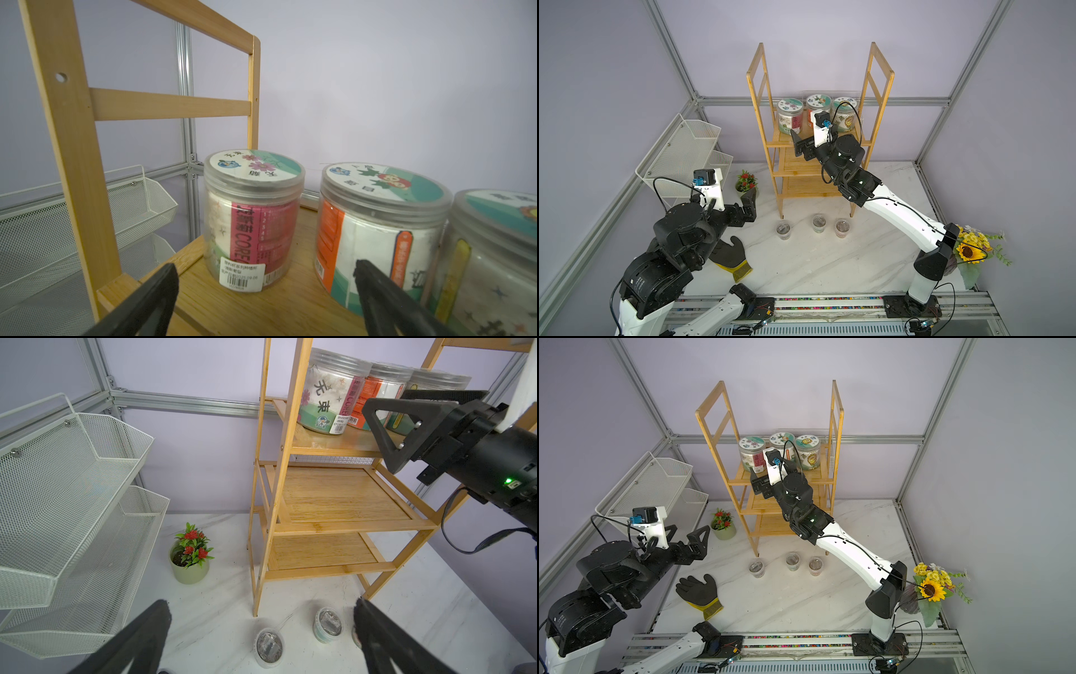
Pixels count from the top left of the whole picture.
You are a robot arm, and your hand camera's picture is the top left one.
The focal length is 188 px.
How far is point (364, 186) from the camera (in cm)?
12.6
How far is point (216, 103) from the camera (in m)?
0.217
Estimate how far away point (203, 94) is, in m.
0.596
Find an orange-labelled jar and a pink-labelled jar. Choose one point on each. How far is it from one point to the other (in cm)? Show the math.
Orange-labelled jar: at (378, 233), depth ≈ 11.4 cm
Pink-labelled jar: at (253, 221), depth ≈ 12.9 cm
Gap across the image ≈ 7.7 cm
Depth gap = 12.9 − 11.4 = 1.5 cm
Distance = √(gap across the image² + depth gap²) = √(7.7² + 1.5²) = 7.8 cm
